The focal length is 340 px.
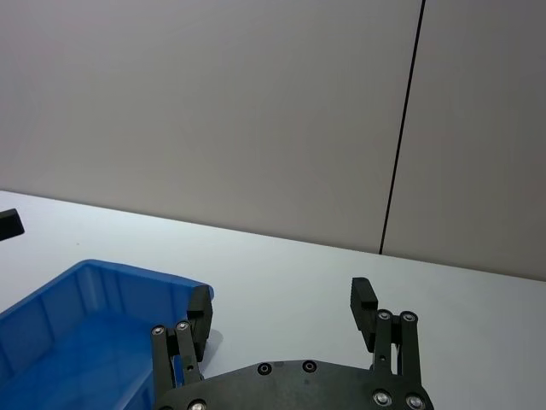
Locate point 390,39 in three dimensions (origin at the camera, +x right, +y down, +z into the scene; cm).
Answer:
(16.2, -22.7, 45.7)

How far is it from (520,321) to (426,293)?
4.45 inches

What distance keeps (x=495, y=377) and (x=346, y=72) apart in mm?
419

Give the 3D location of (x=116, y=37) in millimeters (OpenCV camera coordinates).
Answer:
(-267, -289, 572)

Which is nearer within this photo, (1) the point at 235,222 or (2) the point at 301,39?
(2) the point at 301,39

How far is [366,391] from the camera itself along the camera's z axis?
95mm

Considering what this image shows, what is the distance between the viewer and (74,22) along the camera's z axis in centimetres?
58.4

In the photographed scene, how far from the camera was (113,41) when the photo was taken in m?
0.577

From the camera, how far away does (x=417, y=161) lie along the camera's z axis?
0.504 meters

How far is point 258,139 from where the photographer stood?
22.37 inches

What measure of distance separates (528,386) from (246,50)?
552 mm

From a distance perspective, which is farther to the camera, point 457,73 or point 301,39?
point 301,39

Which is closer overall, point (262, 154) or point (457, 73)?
point (457, 73)

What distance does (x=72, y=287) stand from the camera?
386 millimetres

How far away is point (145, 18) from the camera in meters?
0.547

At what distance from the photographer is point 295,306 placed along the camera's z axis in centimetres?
44.8

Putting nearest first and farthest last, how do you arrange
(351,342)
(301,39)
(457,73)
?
(351,342) → (457,73) → (301,39)

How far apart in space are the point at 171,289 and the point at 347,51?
1.304 feet

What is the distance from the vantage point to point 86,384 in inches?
12.93

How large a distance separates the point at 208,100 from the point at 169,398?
53.2 centimetres

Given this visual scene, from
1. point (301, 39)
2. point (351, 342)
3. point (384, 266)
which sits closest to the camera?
point (351, 342)

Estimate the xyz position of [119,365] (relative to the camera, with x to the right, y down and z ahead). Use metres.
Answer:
(-0.160, 0.168, 0.351)

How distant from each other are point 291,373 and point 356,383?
19mm
